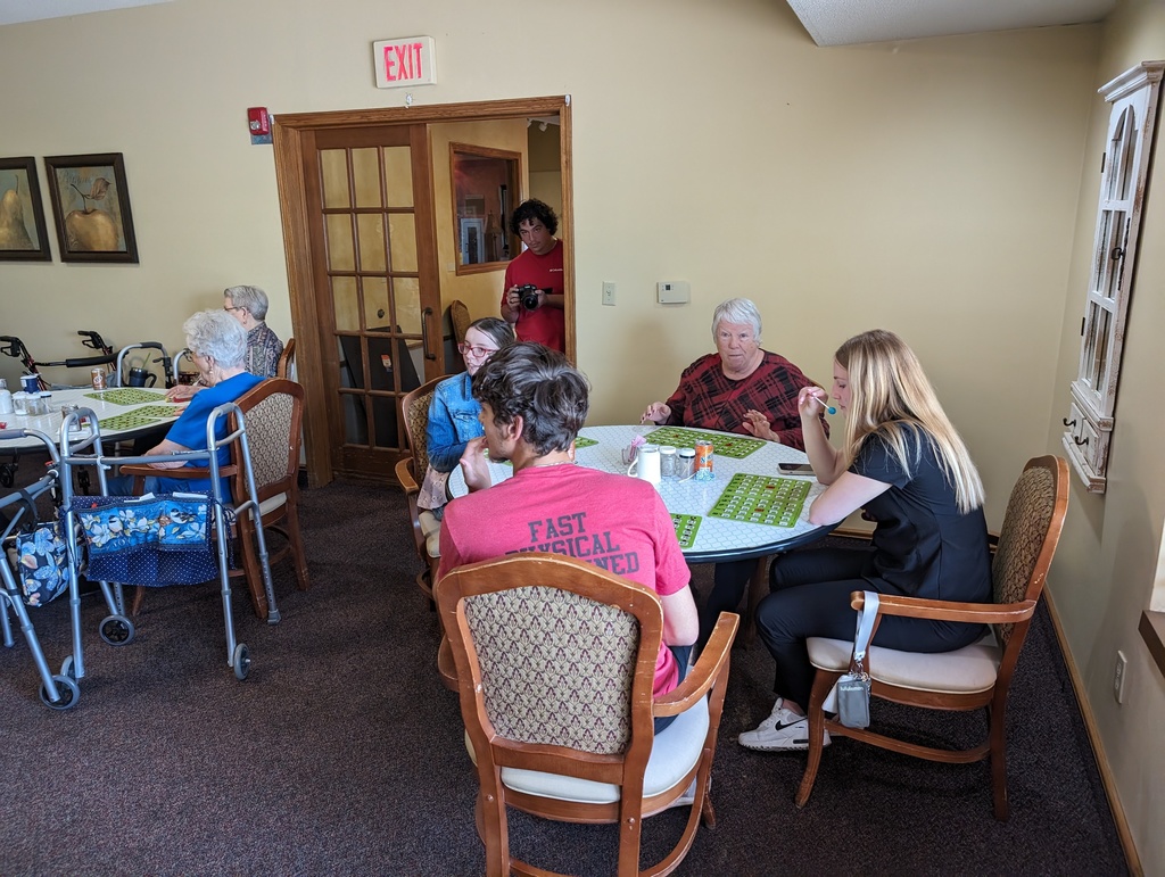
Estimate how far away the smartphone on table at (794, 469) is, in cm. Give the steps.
Edge pixels: (778, 468), (812, 469)
Actual span ≈ 10.4 cm
Span in pixels = sqrt((812 - 778)^2 + (469 - 468)^2) = 34 px
Focal length ≈ 810 px
Depth = focal length * actual span / span in pixels = 810 * 10.4 / 34 = 247.8 cm
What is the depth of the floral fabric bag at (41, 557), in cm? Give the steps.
Edge pixels: (30, 526), (49, 602)
Actual span ≈ 23.8 cm
Span in pixels = sqrt((49 - 30)^2 + (602 - 526)^2) = 78 px
Depth = focal length * actual span / span in pixels = 810 * 23.8 / 78 = 247.2 cm
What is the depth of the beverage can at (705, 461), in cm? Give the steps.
Edge pixels: (704, 440), (704, 481)
Actual span ≈ 12.2 cm
Span in pixels = 481 - 440 = 41 px
Depth = focal length * actual span / span in pixels = 810 * 12.2 / 41 = 241.0 cm
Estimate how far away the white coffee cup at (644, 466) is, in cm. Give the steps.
Edge pixels: (653, 444), (653, 486)
Actual span ≈ 11.9 cm
Span in pixels = 486 - 444 = 42 px
Depth = focal length * actual span / span in pixels = 810 * 11.9 / 42 = 229.5 cm
